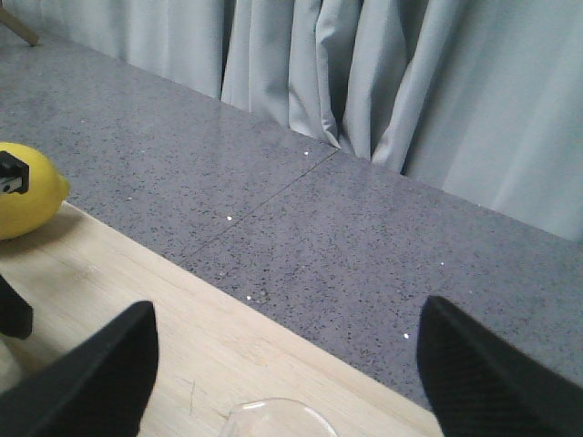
range to the lemon seen at 25,211: 29.7 centimeters
the lemon seen at 25,211 lateral offset from jaws: Left: 17.6 centimeters
